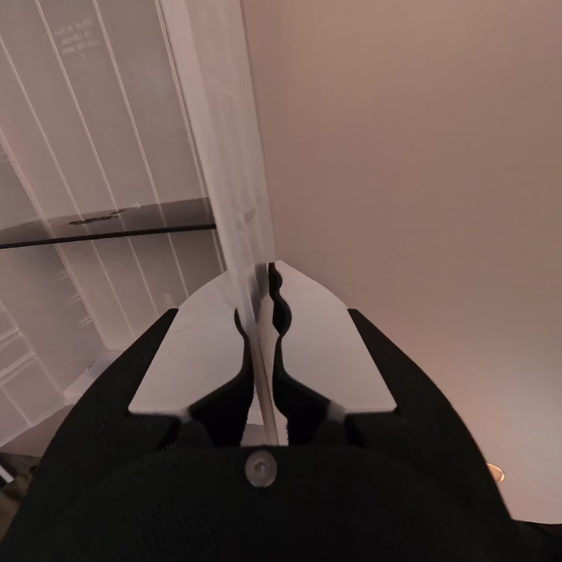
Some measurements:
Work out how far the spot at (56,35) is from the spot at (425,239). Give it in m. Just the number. 0.239
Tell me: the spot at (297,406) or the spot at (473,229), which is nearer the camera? spot at (297,406)
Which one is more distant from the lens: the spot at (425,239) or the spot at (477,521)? spot at (425,239)
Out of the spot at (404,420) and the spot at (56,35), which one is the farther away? spot at (56,35)
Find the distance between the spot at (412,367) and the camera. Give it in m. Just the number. 0.077
